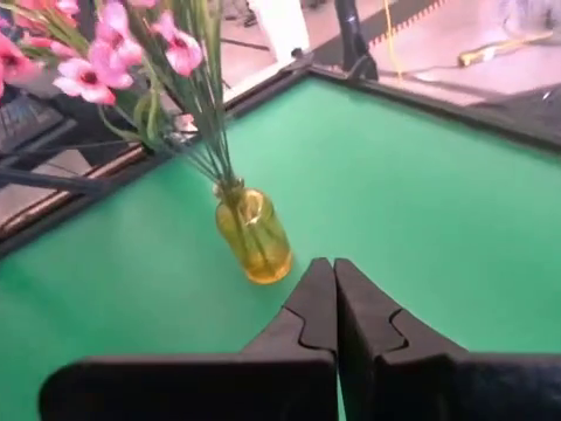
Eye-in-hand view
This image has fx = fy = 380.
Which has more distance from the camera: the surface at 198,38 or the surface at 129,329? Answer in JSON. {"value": "surface at 129,329"}
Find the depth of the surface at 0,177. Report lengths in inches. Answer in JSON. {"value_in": 26}
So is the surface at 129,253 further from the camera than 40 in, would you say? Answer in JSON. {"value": false}
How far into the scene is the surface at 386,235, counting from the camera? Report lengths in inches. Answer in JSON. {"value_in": 18}
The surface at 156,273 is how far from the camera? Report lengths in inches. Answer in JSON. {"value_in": 21}
